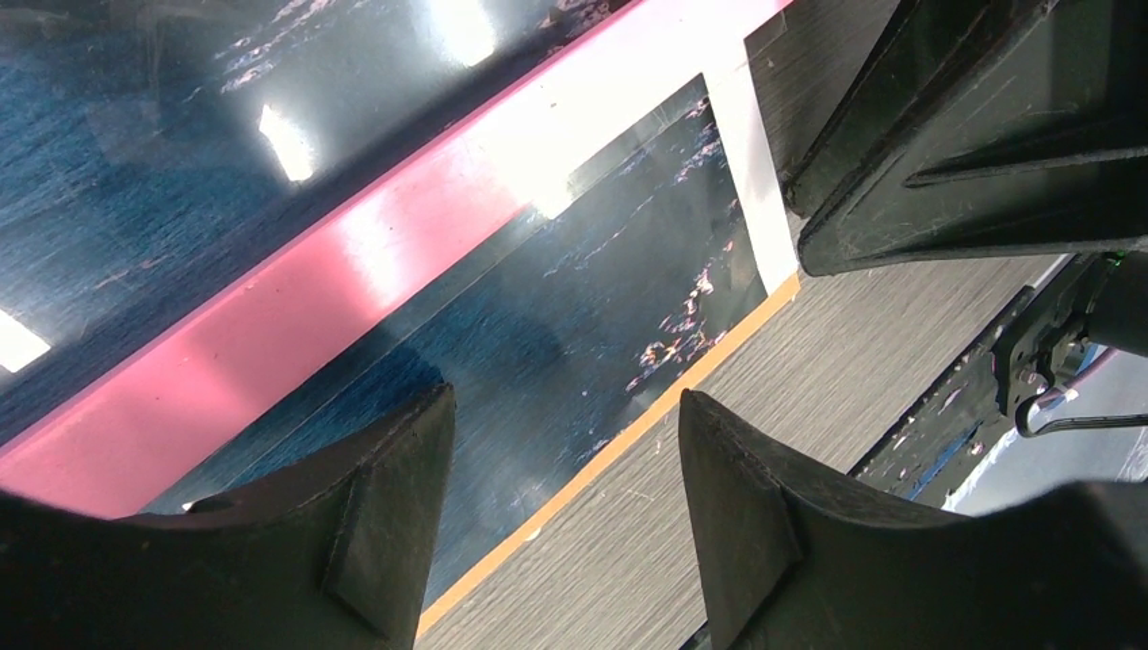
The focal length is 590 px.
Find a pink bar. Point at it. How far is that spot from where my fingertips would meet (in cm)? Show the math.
Where the fingertips would meet: pixel (563, 399), depth ≈ 14.9 cm
Pink bar: pixel (137, 429), depth ≈ 9.4 cm
Forward = object depth - fingertip depth = 9.4 - 14.9 = -5.5 cm
Right of the fingertips ≈ -6.8 cm
Down from the fingertips ≈ -0.1 cm
Distance = √(forward² + right² + down²) = √((-5.5)² + (-6.8)² + (-0.1)²) = 8.7 cm
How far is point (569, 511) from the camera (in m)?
0.196
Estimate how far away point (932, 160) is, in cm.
14.2
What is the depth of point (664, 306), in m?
0.181
